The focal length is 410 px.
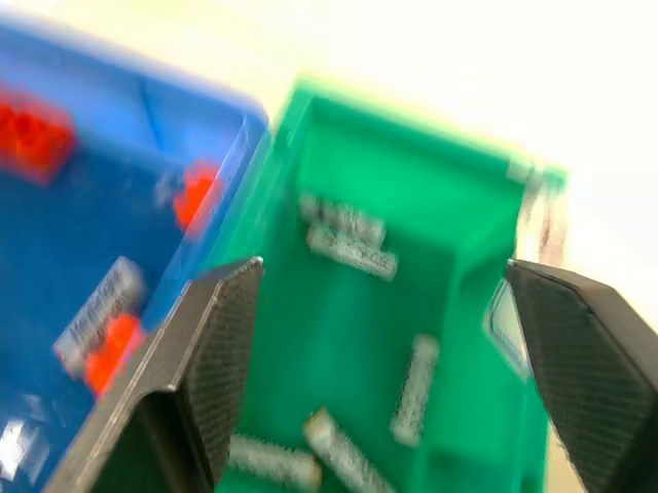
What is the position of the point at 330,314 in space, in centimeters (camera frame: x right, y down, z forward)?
(0.3, 3.5, 20.7)

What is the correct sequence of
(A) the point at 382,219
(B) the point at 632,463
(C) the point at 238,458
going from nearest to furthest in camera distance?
(B) the point at 632,463 < (C) the point at 238,458 < (A) the point at 382,219

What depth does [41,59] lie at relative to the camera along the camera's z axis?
0.18m

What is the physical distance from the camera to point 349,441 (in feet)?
0.60

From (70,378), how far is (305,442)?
107 mm

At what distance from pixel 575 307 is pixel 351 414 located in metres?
0.14

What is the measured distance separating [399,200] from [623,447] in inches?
6.00

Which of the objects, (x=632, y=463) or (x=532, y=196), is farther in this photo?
(x=532, y=196)

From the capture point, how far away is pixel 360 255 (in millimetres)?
218

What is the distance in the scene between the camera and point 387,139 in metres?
0.17

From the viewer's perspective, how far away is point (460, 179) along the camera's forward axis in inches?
7.18

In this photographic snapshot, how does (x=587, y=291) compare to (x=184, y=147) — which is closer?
(x=587, y=291)

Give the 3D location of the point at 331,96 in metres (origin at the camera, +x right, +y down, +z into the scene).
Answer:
(0.003, -0.063, 0.170)

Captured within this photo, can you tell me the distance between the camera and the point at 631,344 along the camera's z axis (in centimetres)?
6.2

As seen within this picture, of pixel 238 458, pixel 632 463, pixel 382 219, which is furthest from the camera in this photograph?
pixel 382 219

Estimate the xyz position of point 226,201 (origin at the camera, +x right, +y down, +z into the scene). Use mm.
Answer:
(-39, -18, 162)

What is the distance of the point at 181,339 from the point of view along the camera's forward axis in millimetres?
63

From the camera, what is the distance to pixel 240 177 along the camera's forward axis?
0.17 metres

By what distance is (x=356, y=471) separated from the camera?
0.17m

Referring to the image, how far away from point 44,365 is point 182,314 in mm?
152

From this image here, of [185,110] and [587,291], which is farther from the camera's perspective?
[185,110]

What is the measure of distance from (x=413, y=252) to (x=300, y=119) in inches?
3.86

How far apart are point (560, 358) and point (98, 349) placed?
0.563 ft
